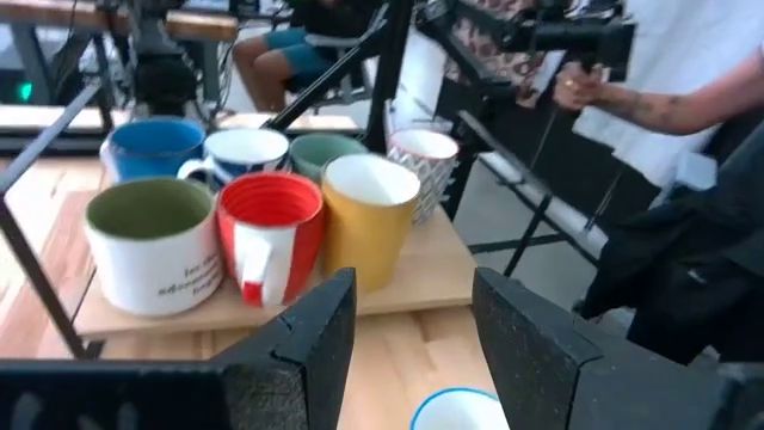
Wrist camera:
The red-and-white mug at pixel (269, 202) lies ahead of the gripper tips, along the gripper axis, by 25 cm.
Depth-wise, along the approach, the low wooden board at pixel (431, 284) lies in front of the fingers by 29 cm.
The side offset from the fingertips to the low wooden board at pixel (431, 284) works out to 4 cm right.
